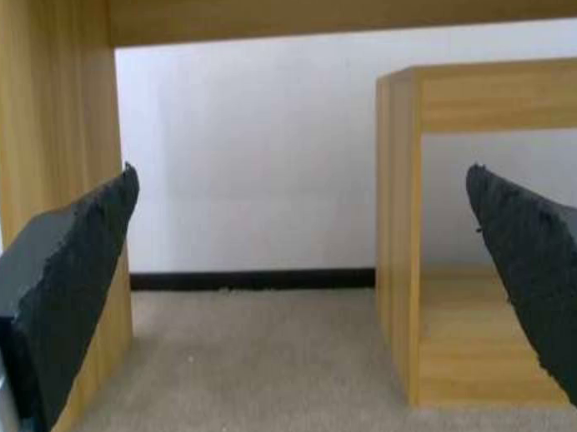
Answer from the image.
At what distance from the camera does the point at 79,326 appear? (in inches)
Roughly 3.6 inches.
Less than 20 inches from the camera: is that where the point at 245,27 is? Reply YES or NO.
NO.
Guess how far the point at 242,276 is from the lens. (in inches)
51.0 inches.
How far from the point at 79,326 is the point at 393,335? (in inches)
About 35.2 inches apart.
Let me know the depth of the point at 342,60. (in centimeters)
Close to 119.6 centimeters.
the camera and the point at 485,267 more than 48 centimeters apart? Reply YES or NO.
YES.
